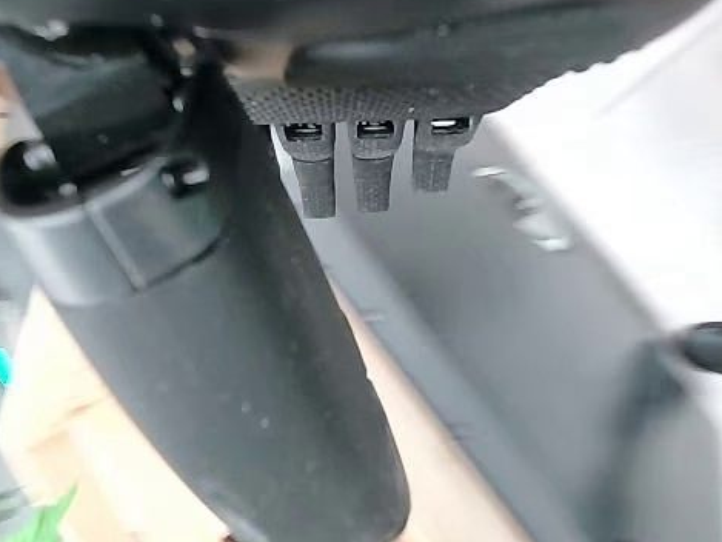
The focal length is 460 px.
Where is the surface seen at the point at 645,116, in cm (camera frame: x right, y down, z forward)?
(31.3, -17.2, 54.9)

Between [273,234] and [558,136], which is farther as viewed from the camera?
[558,136]

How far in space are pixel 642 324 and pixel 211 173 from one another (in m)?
0.685

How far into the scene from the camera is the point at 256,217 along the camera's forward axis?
6.4 cm

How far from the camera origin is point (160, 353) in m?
0.064

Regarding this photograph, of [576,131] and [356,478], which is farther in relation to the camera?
[576,131]

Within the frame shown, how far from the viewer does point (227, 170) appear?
0.059 meters

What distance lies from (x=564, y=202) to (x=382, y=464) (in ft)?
1.942

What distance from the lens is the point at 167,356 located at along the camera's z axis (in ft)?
0.211

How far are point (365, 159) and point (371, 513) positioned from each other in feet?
0.315

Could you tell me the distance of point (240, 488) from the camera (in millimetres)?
79

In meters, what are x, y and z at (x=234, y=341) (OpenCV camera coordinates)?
(-0.018, 0.010, 0.066)

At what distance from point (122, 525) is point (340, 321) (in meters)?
0.597

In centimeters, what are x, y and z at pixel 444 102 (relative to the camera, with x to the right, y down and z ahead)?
(1.3, -2.8, 7.8)

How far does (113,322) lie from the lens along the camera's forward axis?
6.1 cm

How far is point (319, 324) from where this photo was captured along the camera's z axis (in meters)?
0.077

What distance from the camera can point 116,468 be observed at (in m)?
0.546

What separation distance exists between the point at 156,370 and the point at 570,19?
2.73 inches

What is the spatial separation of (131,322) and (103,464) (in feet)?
1.980

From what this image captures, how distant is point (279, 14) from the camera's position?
0.050m

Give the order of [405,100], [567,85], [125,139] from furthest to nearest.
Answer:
[567,85] > [405,100] > [125,139]

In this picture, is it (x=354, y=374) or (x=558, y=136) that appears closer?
(x=354, y=374)

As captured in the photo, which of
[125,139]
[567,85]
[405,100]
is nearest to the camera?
[125,139]
